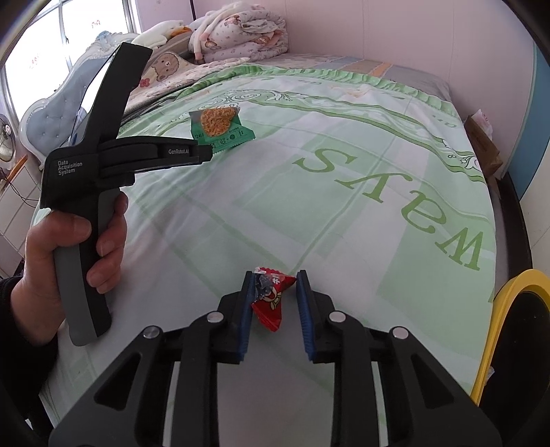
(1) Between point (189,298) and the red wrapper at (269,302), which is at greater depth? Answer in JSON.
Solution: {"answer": "point (189,298)"}
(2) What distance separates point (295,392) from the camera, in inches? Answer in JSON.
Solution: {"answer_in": 3.4}
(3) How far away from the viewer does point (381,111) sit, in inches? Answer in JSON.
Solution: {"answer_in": 11.7}
